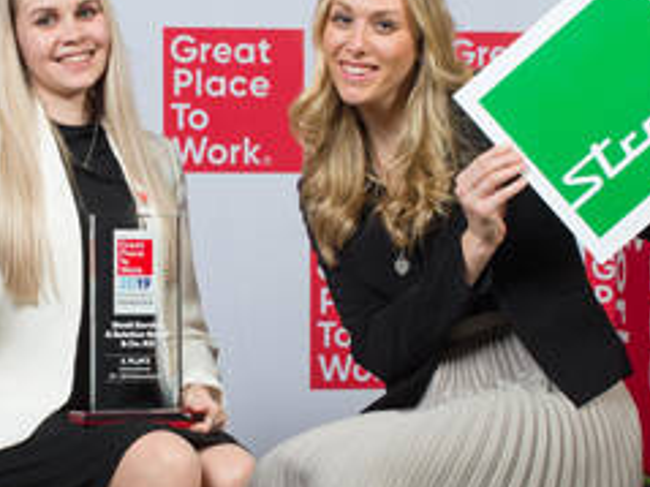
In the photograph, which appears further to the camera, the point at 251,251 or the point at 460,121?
the point at 251,251

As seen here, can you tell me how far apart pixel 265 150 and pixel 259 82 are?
16cm

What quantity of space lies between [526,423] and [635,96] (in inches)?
20.2

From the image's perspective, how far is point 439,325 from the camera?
2197 millimetres

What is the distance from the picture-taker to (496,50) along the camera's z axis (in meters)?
3.50

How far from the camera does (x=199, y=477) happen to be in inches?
84.9

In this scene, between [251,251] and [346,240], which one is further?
[251,251]

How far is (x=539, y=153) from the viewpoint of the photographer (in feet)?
7.11

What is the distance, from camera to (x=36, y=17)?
2453mm

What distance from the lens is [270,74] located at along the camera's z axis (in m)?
3.39

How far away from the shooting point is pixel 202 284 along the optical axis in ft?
11.0

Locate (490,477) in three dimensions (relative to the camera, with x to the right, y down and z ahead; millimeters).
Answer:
(230, 327, 2052)

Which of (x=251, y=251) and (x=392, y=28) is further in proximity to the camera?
(x=251, y=251)

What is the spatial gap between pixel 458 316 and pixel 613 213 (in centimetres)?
27

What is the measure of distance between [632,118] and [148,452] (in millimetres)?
874

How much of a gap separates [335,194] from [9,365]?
0.61 metres

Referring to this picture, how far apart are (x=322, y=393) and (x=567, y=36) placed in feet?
4.85

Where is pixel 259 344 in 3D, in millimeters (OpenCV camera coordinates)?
(-154, 236, 3397)

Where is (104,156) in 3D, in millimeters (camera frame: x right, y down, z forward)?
(-385, -152, 2506)

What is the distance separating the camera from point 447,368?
88.7 inches

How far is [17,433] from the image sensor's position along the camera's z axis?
7.51 ft
